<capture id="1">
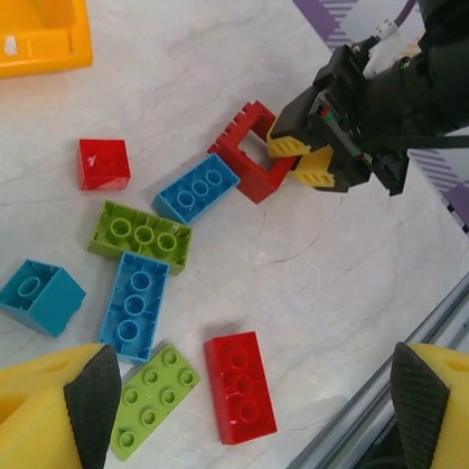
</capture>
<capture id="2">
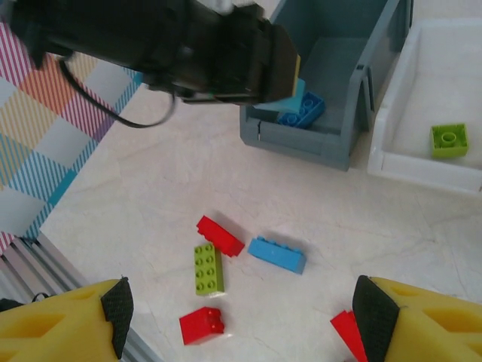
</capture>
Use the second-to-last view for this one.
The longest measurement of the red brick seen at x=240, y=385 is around 6.4 cm.
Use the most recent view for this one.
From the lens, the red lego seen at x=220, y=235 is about 38.7 cm away.
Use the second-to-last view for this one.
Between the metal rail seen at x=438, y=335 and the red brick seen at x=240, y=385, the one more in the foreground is the red brick.
